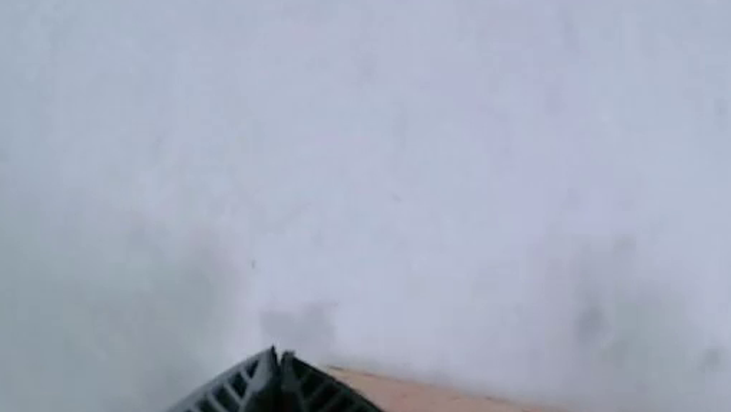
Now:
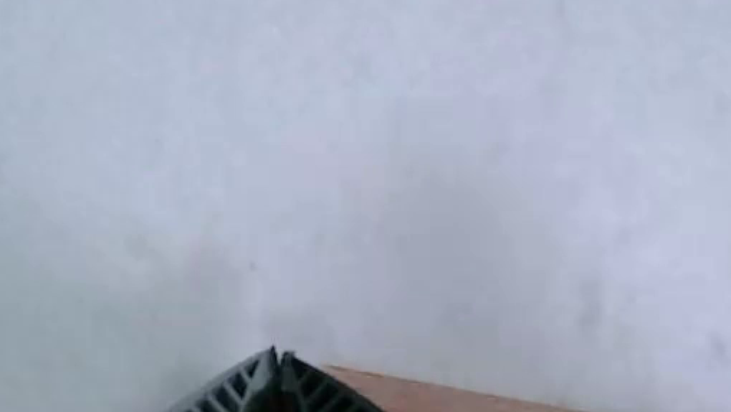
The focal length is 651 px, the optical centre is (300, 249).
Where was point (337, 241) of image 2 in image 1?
[337, 241]
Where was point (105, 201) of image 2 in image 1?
[105, 196]
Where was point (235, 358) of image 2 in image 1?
[234, 356]
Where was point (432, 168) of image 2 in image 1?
[433, 169]
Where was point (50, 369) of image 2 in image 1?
[47, 364]
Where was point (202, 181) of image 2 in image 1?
[203, 178]
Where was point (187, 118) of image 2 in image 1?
[188, 114]
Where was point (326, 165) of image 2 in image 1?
[327, 164]
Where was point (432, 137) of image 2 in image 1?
[433, 138]
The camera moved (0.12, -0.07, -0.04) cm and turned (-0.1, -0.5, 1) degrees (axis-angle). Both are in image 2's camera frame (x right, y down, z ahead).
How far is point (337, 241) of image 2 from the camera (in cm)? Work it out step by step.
Same point in image 1: (337, 241)
Lens distortion: small
With the camera's turn undone = (337, 241) rotated by (0.1, 0.5, -1) degrees = (343, 239)
Disparity in x = 343 - 337 = 6 px, too small to triangulate
Depth ≈ 15.4 cm
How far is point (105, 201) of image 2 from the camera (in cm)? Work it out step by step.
Same point in image 1: (105, 196)
Lens distortion: small
With the camera's turn undone = (105, 196) rotated by (0.1, 0.5, -1) degrees = (110, 198)
Disparity in x = 110 - 105 = 5 px, too small to triangulate
Depth ≈ 15.0 cm
